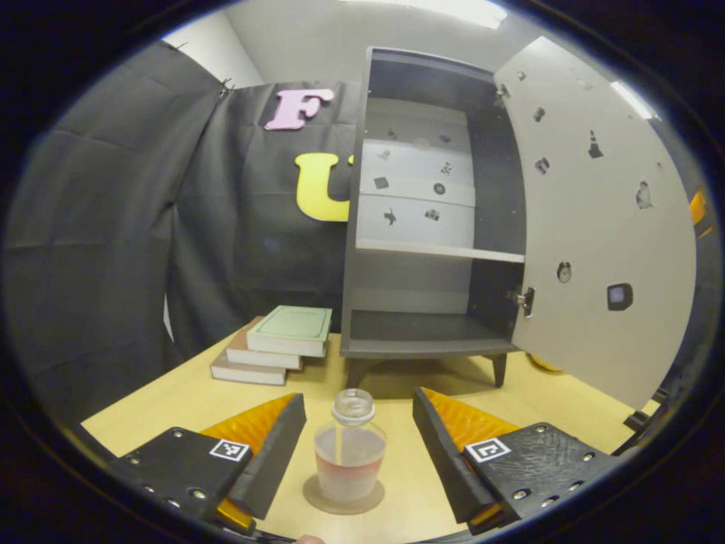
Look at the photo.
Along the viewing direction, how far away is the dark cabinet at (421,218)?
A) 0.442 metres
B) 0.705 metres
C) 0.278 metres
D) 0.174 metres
B
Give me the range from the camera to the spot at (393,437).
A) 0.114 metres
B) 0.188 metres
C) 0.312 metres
C
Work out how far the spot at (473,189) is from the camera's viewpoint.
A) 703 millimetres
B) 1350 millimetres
A
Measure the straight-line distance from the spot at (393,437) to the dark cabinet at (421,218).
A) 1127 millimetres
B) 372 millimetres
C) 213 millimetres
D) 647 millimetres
D
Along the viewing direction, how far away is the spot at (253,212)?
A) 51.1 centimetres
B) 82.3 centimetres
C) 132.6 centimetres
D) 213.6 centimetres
B
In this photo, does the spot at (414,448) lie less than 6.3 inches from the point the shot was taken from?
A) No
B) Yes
A
